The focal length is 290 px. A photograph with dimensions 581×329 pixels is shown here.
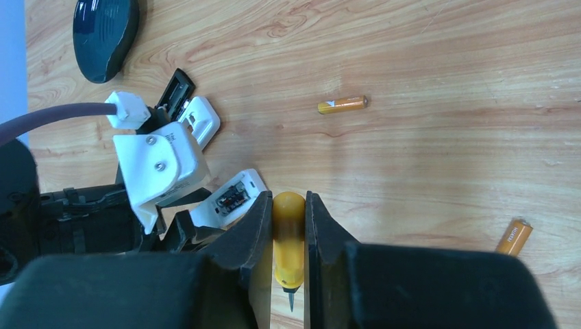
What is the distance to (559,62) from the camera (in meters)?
0.184

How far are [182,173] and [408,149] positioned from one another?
0.170 metres

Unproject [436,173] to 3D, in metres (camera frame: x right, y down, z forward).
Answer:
(0.113, 0.008, 0.222)

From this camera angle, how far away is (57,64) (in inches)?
22.79

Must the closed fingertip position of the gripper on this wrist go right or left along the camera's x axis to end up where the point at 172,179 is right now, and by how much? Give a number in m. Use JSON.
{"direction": "left", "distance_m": 0.068}

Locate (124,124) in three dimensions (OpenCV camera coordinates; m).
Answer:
(-0.116, -0.027, 0.207)

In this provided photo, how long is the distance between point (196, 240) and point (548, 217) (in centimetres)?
25.6

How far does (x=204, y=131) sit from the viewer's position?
0.330m

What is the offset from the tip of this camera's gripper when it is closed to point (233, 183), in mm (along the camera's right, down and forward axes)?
(-50, 3, 156)

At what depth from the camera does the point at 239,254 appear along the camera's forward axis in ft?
0.236

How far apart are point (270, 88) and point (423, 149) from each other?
0.519 ft

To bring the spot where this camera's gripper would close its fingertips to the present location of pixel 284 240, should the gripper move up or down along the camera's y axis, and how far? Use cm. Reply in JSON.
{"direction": "down", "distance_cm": 1.8}

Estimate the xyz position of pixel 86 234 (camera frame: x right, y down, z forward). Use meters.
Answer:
(-0.145, 0.051, 0.211)

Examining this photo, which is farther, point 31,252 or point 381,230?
point 381,230

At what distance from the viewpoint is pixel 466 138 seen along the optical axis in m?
0.211

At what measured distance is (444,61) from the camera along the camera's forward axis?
0.218m

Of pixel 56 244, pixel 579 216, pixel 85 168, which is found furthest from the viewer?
pixel 85 168

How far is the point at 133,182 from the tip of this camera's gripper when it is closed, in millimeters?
107

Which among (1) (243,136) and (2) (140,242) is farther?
(1) (243,136)

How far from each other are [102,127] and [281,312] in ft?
1.360

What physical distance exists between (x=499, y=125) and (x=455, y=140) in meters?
0.029

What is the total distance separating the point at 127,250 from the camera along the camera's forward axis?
23.3cm

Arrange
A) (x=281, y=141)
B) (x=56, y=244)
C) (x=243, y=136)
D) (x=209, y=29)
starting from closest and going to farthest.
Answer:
(x=56, y=244) < (x=281, y=141) < (x=243, y=136) < (x=209, y=29)

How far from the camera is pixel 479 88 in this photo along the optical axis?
0.677 feet

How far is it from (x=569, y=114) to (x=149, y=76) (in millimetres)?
449

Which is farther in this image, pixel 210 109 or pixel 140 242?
pixel 210 109

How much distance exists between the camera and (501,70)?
199mm
